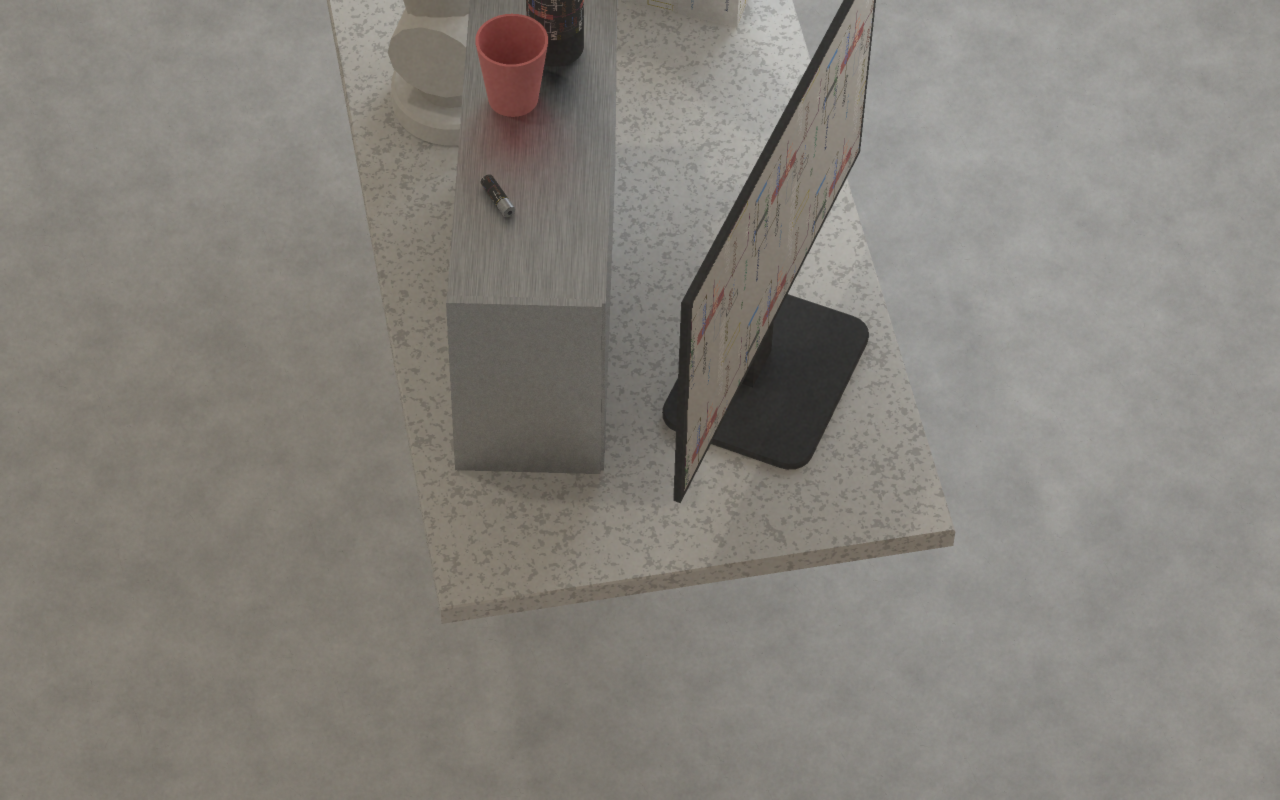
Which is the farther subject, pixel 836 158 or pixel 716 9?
pixel 716 9

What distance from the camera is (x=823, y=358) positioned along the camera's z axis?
3448 mm

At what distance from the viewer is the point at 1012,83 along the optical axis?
179.46 inches

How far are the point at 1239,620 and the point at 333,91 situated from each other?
4.876 ft

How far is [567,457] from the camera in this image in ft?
10.96

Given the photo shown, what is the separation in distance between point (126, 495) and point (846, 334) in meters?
1.10

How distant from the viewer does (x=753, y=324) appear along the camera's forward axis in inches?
128.68

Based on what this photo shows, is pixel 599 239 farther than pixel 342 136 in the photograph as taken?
No

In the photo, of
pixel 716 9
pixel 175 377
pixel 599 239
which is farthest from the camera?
pixel 175 377

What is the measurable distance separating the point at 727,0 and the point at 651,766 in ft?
3.05

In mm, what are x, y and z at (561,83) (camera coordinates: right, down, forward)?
(-82, -330, 3319)

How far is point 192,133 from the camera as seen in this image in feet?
14.69

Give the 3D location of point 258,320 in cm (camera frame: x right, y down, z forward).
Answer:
(-51.3, -10.7, 427.6)

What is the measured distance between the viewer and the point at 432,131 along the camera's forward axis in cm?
362.0

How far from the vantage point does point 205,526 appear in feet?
13.36

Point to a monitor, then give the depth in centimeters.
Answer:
(739, 300), 316.6 centimeters

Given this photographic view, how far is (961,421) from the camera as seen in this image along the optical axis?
164.97 inches

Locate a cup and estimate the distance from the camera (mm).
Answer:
(512, 62), 3300 mm

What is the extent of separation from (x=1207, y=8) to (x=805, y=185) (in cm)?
155.8
